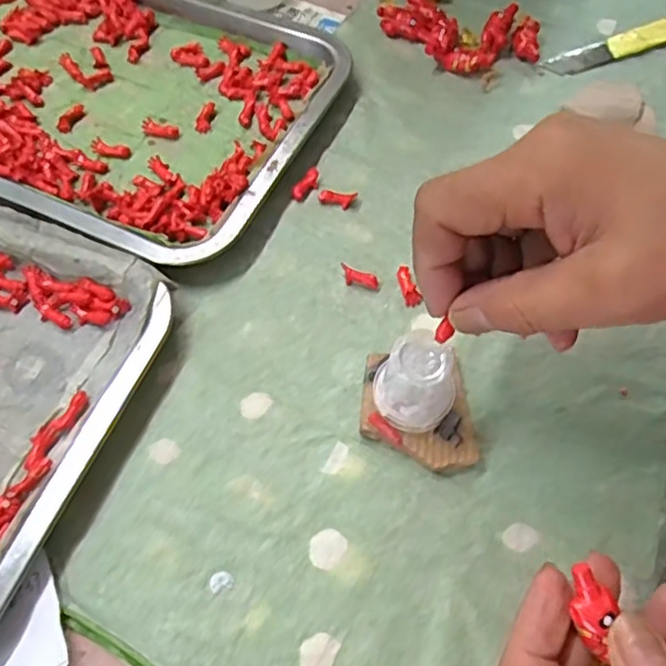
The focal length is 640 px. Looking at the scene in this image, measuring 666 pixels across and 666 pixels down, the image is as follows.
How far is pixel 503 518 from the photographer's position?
294 millimetres

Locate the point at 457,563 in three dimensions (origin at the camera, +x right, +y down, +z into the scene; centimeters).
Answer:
(5.6, 10.3, 28.5)

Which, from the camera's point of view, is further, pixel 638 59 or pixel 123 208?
pixel 638 59

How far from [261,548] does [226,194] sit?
0.656 feet

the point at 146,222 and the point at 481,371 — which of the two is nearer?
the point at 481,371

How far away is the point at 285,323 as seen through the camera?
347 mm

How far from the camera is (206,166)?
0.40 metres

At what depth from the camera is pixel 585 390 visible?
32.5cm

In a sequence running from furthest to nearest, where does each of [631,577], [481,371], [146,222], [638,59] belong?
[638,59]
[146,222]
[481,371]
[631,577]

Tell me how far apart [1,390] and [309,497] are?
0.554 ft

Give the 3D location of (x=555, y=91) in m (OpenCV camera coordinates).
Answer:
(0.147, -0.160, 0.421)

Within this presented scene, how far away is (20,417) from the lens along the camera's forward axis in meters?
0.32

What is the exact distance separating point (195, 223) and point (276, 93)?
0.12m

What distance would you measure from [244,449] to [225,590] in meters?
0.06

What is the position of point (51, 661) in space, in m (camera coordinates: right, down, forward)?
(-0.115, 0.134, 0.260)

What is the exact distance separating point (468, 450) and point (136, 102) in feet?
1.03

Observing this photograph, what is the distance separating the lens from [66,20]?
1.526ft

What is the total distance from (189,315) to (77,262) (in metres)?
0.07

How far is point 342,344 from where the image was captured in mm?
340

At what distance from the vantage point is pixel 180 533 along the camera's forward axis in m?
0.29

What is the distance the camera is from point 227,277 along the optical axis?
1.176 ft

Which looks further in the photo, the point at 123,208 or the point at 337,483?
the point at 123,208

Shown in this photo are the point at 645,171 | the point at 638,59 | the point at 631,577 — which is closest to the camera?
the point at 645,171
